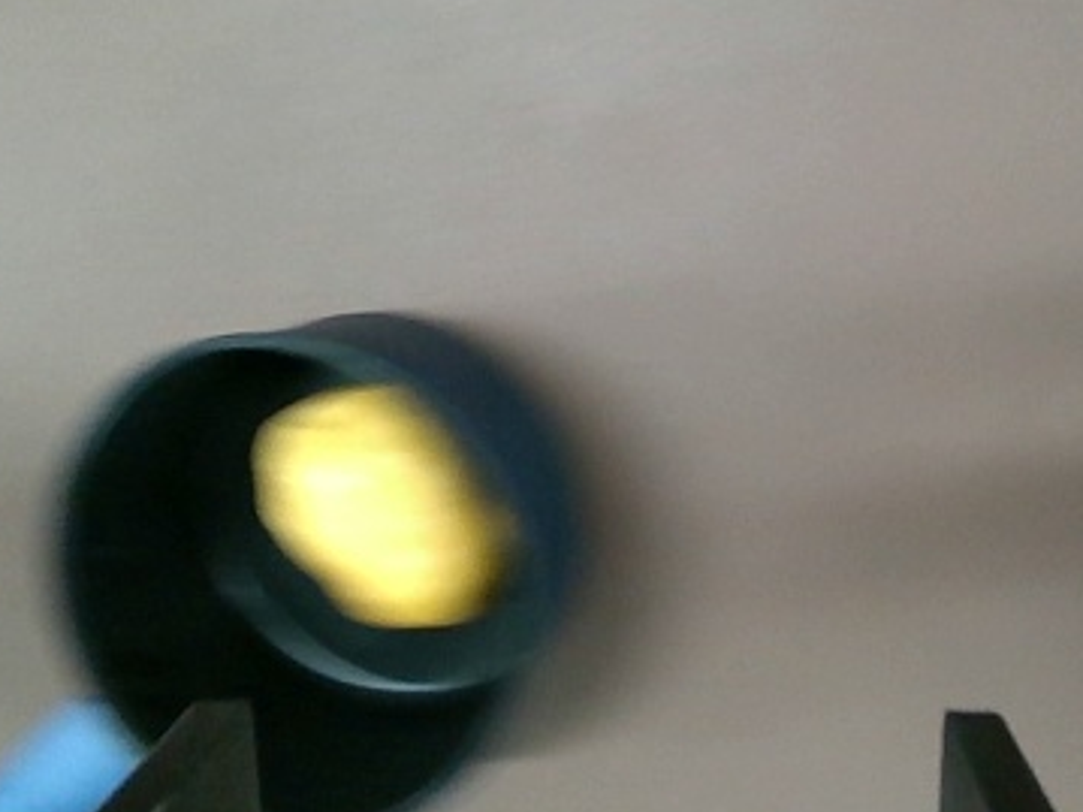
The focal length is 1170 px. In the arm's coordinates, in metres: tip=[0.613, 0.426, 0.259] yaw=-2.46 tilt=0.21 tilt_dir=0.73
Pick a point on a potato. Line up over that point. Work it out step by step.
Potato: pixel (381, 505)
Going straight down, the gripper lands at: (799, 389)
Error right in the image ≈ -0.142 m
Error up in the image ≈ -0.037 m
Image right, in the arm's axes = (cos(yaw), sin(yaw)) = (cos(-2.46), sin(-2.46)) = (-0.777, -0.630)
Image up, in the arm's axes = (-sin(yaw), cos(yaw)) = (0.630, -0.777)
Move = error right × image right + error up × image up = -0.142 × (-0.777, -0.630) + (-0.037) × (0.630, -0.777) = (0.087, 0.118) m
Target = tip + move = (0.613, 0.426) + (0.087, 0.118) = (0.700, 0.544) m
Distance to move = √(0.087² + 0.118²) = 0.147 m
Already lined up (within 0.02 m)? 0.147 ≥ 0.02, so no
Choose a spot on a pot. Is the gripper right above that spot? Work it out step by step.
Pot: pixel (170, 641)
Going straight down, the gripper lands at: (799, 389)
Error right in the image ≈ -0.230 m
Error up in the image ≈ -0.093 m
Image right, in the arm's axes = (cos(yaw), sin(yaw)) = (cos(-2.46), sin(-2.46)) = (-0.777, -0.630)
Image up, in the arm's axes = (-sin(yaw), cos(yaw)) = (0.630, -0.777)
Move = error right × image right + error up × image up = -0.230 × (-0.777, -0.630) + (-0.093) × (0.630, -0.777) = (0.120, 0.217) m
Target = tip + move = (0.613, 0.426) + (0.120, 0.217) = (0.733, 0.643) m
Distance to move = √(0.120² + 0.217²) = 0.248 m
Lined up (within 0.02 m)? 0.248 ≥ 0.02, so no
